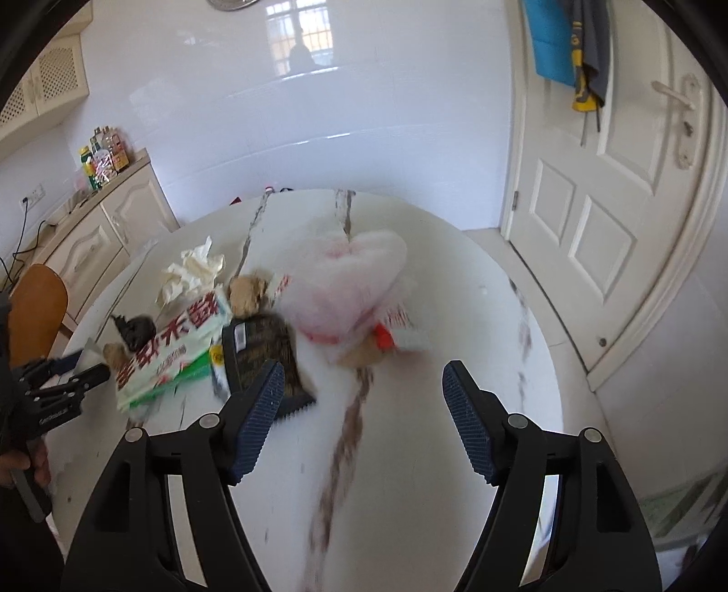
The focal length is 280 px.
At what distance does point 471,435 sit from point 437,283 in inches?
5.41

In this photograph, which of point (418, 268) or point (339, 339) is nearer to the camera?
point (339, 339)

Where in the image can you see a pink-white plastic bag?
(355, 283)

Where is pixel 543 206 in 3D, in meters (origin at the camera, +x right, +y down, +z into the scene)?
(0.697, -0.337, 0.877)

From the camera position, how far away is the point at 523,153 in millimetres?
905

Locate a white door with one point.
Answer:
(605, 218)

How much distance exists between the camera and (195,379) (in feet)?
0.533

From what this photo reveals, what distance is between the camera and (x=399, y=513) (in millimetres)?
99

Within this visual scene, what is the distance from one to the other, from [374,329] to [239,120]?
1096 mm

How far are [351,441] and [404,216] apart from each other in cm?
21.9

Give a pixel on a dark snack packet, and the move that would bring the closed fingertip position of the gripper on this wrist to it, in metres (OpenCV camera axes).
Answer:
(264,350), offset (-0.062, -0.002, 0.035)

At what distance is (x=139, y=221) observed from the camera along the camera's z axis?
34.03 inches

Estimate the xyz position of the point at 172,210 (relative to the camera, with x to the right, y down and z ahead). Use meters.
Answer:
(-0.908, -0.402, 1.079)

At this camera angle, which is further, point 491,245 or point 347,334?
point 491,245

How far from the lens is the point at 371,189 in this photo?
1.141m

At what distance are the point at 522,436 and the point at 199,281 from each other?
0.260 meters

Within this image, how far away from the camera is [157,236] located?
0.977 metres

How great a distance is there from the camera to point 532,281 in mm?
1034

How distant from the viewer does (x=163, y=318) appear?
0.220 m

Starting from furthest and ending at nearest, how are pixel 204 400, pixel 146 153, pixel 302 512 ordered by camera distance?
pixel 146 153 → pixel 204 400 → pixel 302 512
